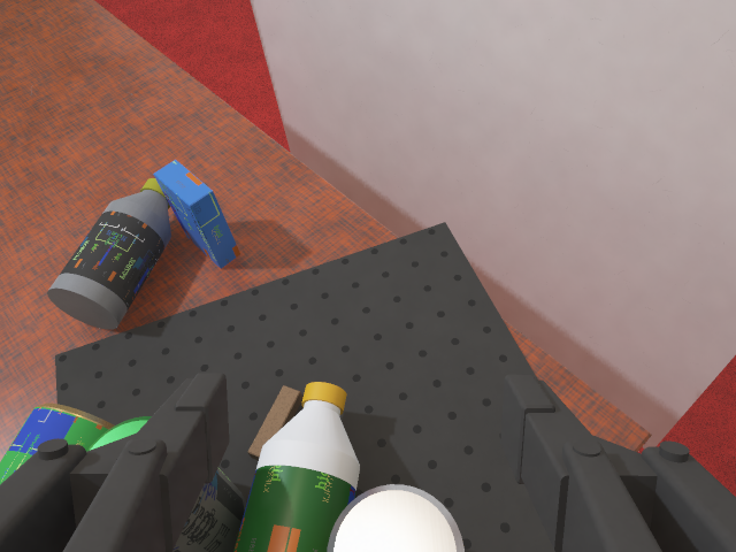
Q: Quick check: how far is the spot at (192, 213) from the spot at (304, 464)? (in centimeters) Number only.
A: 23
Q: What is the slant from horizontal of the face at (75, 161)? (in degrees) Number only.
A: 0
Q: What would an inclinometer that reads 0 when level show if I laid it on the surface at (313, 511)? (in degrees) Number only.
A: 28
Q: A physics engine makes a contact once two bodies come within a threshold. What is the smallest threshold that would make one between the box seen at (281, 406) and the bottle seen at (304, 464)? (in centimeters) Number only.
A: 1
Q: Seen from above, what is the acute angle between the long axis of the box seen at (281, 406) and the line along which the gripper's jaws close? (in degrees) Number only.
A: 67
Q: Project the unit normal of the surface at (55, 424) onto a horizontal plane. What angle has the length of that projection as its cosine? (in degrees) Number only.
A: 84
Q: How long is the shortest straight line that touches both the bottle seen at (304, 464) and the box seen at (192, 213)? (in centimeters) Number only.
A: 17
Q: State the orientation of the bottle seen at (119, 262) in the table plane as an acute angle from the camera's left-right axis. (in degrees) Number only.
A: 74
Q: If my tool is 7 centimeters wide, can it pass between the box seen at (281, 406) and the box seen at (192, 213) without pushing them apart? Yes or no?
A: yes
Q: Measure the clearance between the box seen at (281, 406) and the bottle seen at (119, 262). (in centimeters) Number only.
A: 15
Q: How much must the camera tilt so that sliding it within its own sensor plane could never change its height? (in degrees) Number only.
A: 36
